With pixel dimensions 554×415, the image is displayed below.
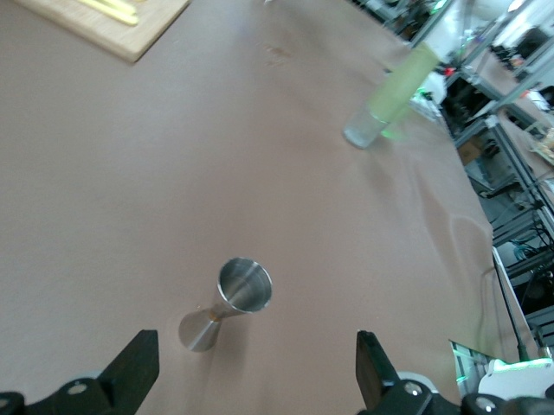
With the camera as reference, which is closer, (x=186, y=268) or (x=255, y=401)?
(x=255, y=401)

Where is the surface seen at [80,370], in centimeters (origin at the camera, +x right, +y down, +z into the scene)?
(-16.4, 13.1, 27.3)

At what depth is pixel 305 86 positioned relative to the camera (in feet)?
2.650

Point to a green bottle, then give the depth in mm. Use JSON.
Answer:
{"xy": [394, 96], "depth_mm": 660}

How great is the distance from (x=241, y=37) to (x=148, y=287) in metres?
0.663

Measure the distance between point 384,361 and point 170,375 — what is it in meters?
0.248

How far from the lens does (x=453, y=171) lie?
97.3cm

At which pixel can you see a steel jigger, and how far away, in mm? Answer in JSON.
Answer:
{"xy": [235, 295], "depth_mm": 289}

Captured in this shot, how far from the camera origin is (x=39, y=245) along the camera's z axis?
0.313 m

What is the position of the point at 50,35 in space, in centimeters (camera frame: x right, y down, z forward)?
(-33.1, -25.4, 47.9)

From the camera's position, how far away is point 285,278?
17.24 inches

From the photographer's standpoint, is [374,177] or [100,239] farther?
[374,177]

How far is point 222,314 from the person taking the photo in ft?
0.963

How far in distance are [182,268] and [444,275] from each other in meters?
0.497

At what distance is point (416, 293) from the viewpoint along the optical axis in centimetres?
55.8

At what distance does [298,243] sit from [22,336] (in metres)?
0.326

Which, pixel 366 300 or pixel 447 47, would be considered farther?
pixel 447 47

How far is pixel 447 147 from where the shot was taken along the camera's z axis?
107.1cm

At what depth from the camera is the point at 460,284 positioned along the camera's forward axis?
2.097ft
